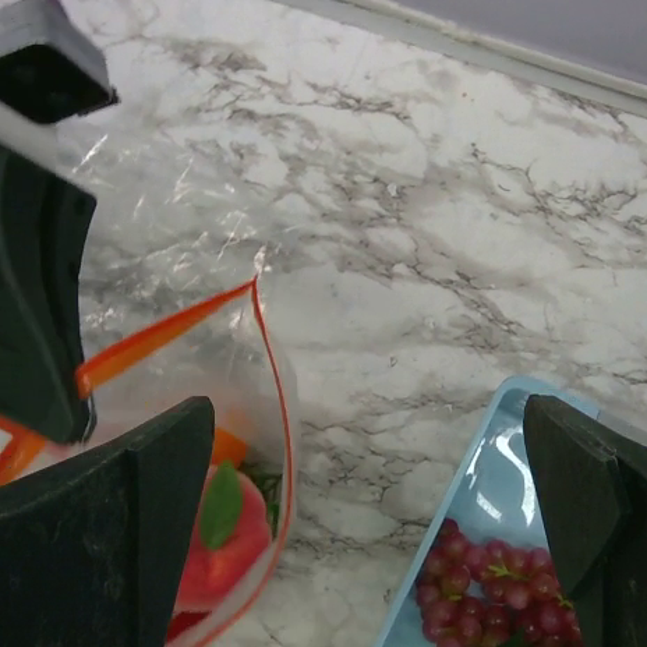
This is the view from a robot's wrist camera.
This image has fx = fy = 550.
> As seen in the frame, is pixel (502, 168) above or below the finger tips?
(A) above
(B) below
(A)
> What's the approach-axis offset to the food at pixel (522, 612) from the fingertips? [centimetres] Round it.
1 cm
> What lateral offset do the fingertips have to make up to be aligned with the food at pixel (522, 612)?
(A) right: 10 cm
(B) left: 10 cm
(A)
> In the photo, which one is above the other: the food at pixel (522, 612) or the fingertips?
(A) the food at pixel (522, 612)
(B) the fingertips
(B)
